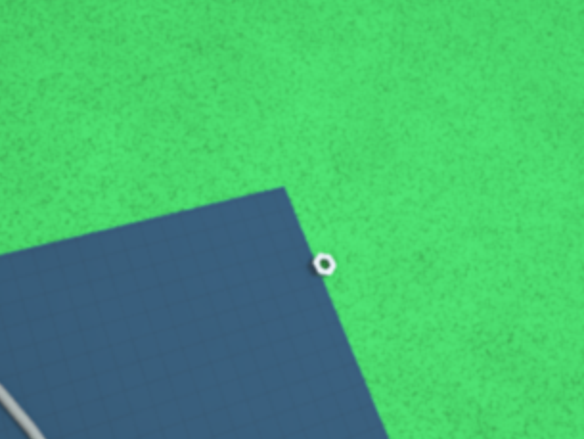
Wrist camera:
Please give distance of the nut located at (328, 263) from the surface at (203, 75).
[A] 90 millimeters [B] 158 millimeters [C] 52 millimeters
[B] 158 millimeters
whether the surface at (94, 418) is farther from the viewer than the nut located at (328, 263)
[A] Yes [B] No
[B] No
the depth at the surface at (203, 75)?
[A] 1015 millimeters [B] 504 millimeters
[B] 504 millimeters
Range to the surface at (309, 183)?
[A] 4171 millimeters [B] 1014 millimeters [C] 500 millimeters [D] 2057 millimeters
[C] 500 millimeters
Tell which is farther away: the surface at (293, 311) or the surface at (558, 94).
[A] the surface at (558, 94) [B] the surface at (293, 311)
[A] the surface at (558, 94)
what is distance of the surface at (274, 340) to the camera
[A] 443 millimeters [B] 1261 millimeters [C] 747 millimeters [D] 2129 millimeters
[A] 443 millimeters
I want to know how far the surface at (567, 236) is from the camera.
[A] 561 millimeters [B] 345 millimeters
[A] 561 millimeters
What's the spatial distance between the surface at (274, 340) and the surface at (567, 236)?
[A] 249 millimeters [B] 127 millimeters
[A] 249 millimeters
